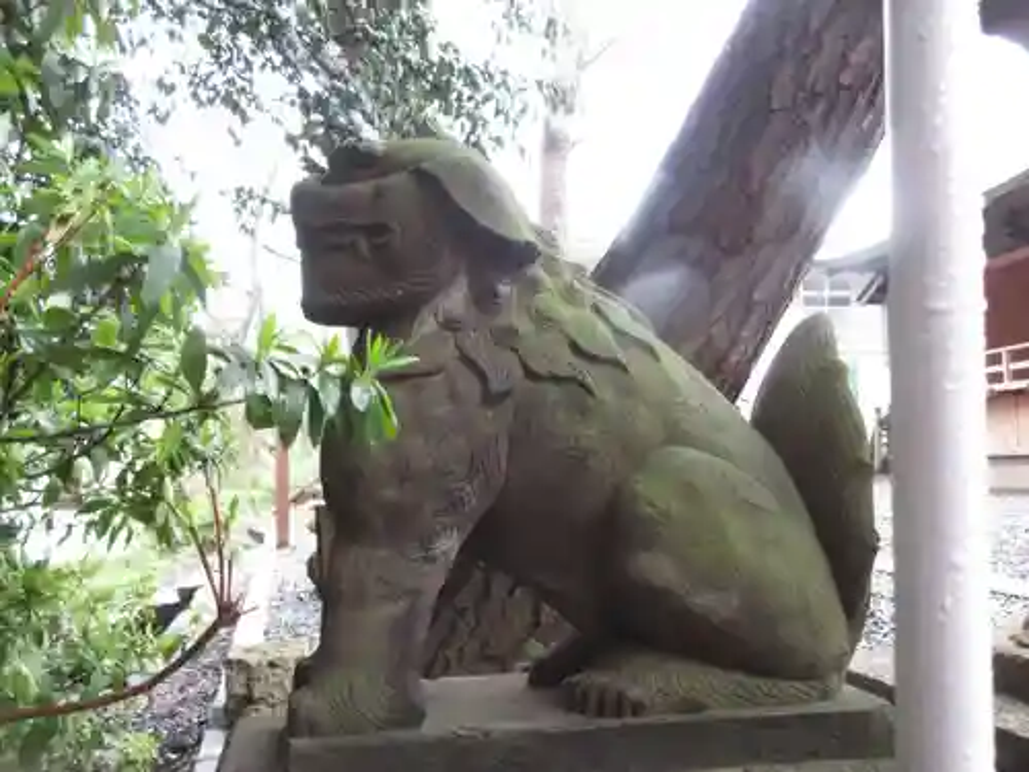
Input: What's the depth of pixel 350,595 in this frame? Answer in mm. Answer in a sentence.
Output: The camera sees pixel 350,595 at a depth of 2014 mm.
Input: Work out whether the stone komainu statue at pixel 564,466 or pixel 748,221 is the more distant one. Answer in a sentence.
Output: Of the two, the stone komainu statue at pixel 564,466 and pixel 748,221, the farther is pixel 748,221.
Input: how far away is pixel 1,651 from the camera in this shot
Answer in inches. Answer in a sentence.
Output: From where the picture was taken, pixel 1,651 is about 76.8 in away.
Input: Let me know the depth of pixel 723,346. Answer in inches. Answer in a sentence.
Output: Pixel 723,346 is at a depth of 120.5 in.
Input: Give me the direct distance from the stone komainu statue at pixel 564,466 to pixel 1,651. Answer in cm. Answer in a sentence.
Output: A straight line from the stone komainu statue at pixel 564,466 to pixel 1,651 would be 69.6 cm long.
